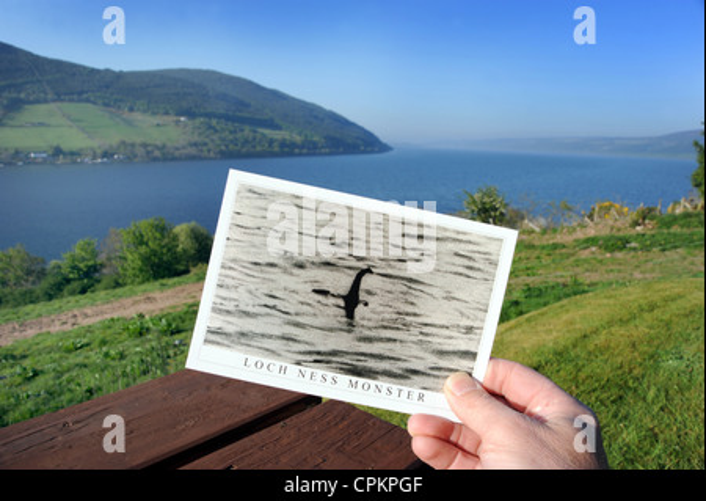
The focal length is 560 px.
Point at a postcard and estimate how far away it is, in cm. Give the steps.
Pixel: (347, 296)
Endpoints: (206, 280), (498, 311)
Size in pixels = √((498 - 206)² + (311 - 280)²) = 294 px
Actual size ≈ 14.8 cm
Depth = focal length · actual size / size in pixels = 560 · 14.8 / 294 = 28.2 cm
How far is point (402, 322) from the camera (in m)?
0.286
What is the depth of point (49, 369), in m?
0.412
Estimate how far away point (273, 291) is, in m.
0.280
